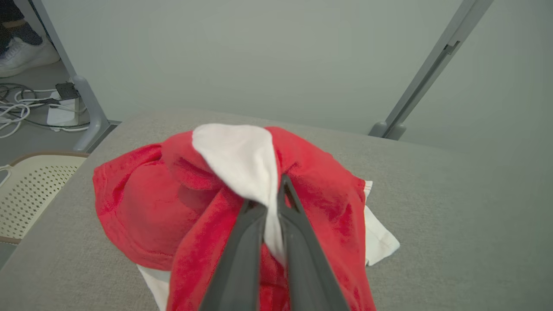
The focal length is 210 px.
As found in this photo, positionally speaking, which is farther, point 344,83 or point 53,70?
point 53,70

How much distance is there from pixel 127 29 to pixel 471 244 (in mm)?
804

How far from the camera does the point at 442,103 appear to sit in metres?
0.617

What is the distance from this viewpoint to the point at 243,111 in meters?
0.684

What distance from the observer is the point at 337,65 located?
21.92 inches

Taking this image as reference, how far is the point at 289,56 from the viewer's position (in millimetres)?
548

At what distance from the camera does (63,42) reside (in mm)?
554

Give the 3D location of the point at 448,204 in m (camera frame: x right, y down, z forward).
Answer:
(0.260, 0.079, 0.308)

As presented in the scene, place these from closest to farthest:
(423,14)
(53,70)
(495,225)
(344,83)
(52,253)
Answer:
(52,253) < (495,225) < (423,14) < (344,83) < (53,70)

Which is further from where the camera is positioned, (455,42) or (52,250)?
(455,42)

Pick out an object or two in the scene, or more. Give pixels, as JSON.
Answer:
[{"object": "garment", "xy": [233, 156]}]

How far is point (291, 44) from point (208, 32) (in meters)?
0.207

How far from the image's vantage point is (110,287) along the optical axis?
193 mm

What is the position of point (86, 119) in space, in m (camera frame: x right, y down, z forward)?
(-0.704, -0.124, 0.776)

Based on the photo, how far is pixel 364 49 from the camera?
521 millimetres

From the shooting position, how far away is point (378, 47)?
1.693 feet

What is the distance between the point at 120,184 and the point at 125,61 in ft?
1.671

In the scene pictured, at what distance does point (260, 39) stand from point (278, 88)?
14.1 centimetres
